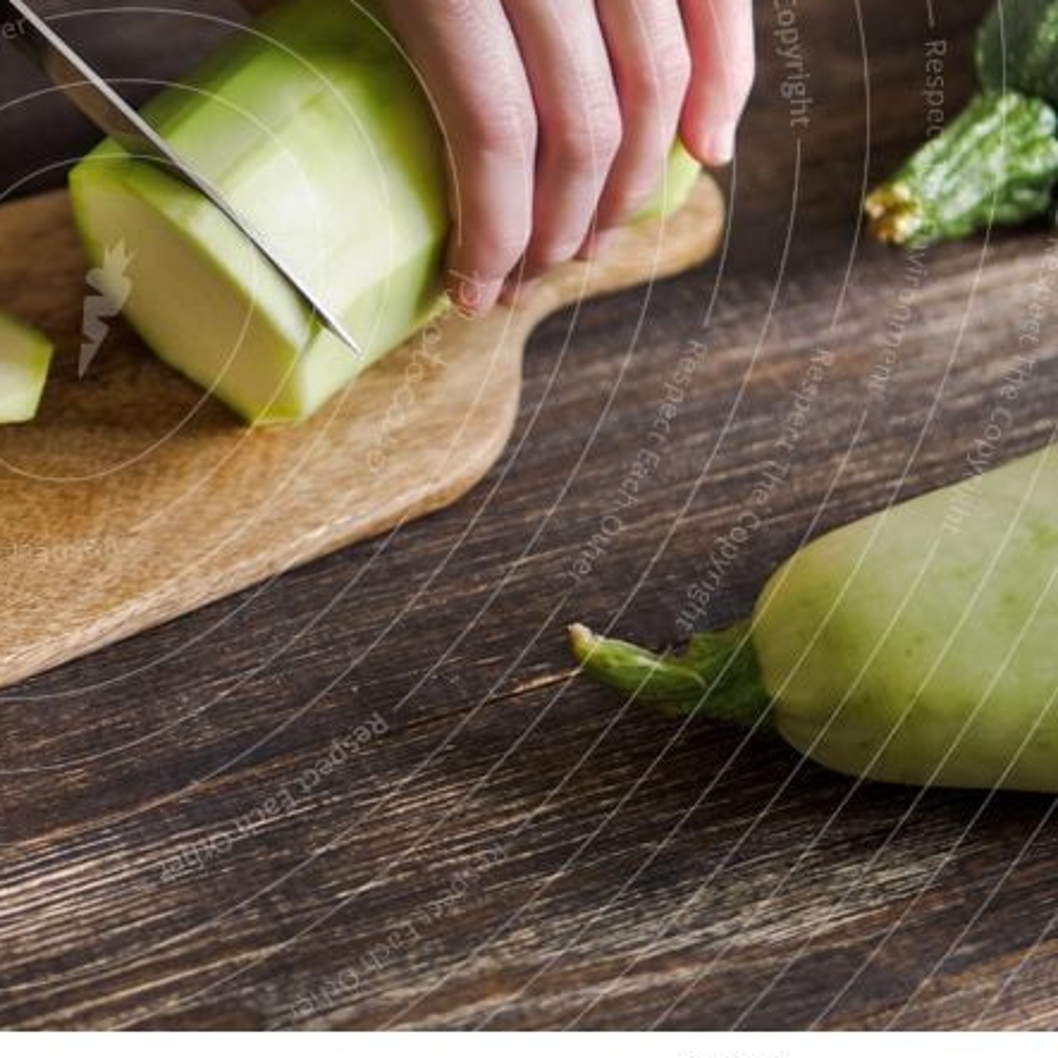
The length of the zucchini stem at column 681, row 674 is what, in metres?

0.040 meters

What's the minimum gripper opening that fits around the zucchini stem at column 681, row 674, in metres?

0.016 meters

What's the actual width across the peeled zucchini at column 299, row 185, in metres?

0.078 meters

Estimate the distance from the camera to the peeled zucchini at column 299, row 185. Report lengths in metres.

0.720 meters

What's the depth of the zucchini stem at column 681, row 674 in this frame, in metres?

0.672 meters

Tell me the distance from the camera to the knife. Report lengths in metres.

0.739 meters

